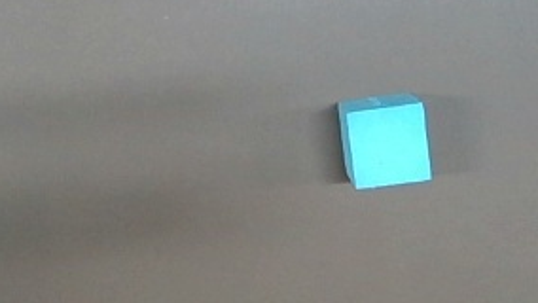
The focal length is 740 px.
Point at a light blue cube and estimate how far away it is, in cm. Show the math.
Pixel: (383, 131)
Edge pixels: (379, 97), (390, 184)
Size in pixels = √((390 − 379)² + (184 − 97)²) = 88 px
Actual size ≈ 6.7 cm
Distance = focal length × actual size / size in pixels = 740 × 6.7 / 88 = 56.3 cm
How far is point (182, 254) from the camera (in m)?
0.63
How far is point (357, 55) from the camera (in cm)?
60.4
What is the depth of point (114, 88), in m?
0.61
